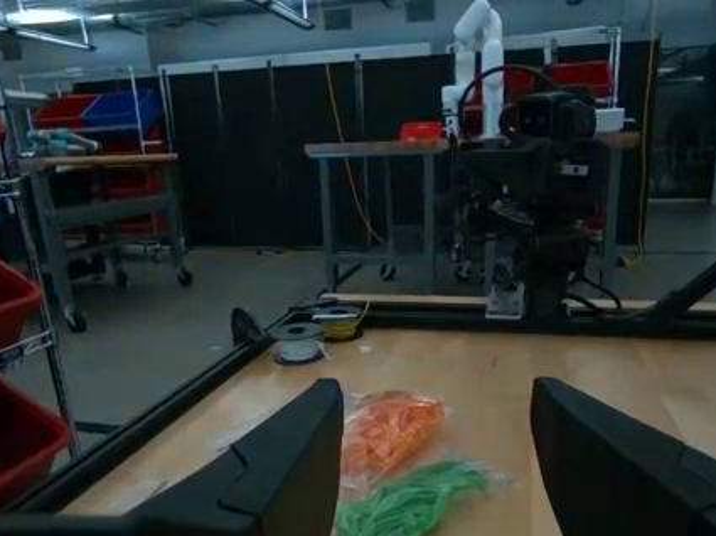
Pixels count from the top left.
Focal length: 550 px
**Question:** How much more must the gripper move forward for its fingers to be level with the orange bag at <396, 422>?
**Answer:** The orange bag at <396, 422>: 31.0 cm.

